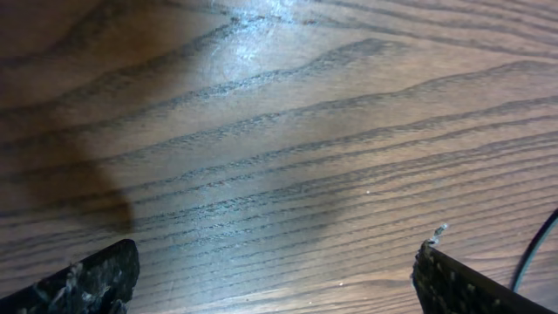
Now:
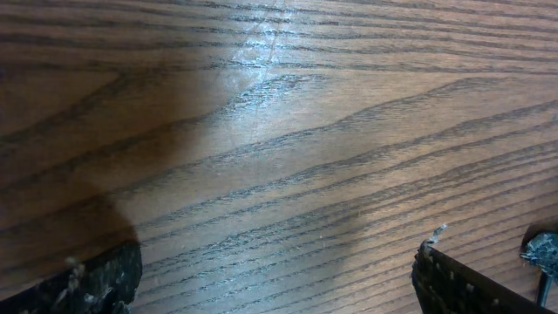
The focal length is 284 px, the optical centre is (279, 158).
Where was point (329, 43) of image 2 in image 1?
[416, 12]
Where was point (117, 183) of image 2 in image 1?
[209, 124]
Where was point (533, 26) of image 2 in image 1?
out of view
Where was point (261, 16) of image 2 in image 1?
out of view
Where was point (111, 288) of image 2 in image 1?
on the gripper
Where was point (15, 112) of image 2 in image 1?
[132, 45]
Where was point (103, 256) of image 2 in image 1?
on the gripper
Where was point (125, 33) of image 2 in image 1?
out of view
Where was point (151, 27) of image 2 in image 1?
out of view
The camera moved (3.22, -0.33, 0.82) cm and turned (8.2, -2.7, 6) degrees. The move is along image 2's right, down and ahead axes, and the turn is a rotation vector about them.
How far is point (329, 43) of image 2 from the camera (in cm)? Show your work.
Same point in image 1: (416, 12)
Lens distortion: small
With the camera's turn undone = (416, 12) rotated by (-8.2, 2.7, -6) degrees = (410, 44)
Disparity in x = 410 − 329 = 81 px
Pixels from centre = 410 − 279 = 131 px
Depth = (focal length × move right − pixels from centre × move ahead) ÷ disparity = (284 × 3.22 − 131 × 0.82) ÷ 81 = (914.48 − 107.42) ÷ 81 = 807.06 ÷ 81 = 10.0 cm
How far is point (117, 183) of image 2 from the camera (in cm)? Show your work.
Same point in image 1: (209, 124)
Lens distortion: small
With the camera's turn undone = (209, 124) rotated by (-8.2, 2.7, -6) degrees = (222, 172)
Disparity in x = 222 − 117 = 105 px
Pixels from centre = 222 − 279 = -57 px
Depth = (focal length × move right − pixels from centre × move ahead) ÷ disparity = (284 × 3.22 − (-57) × 0.82) ÷ 105 = (914.48 − (-46.74)) ÷ 105 = 961.22 ÷ 105 = 9.2 cm
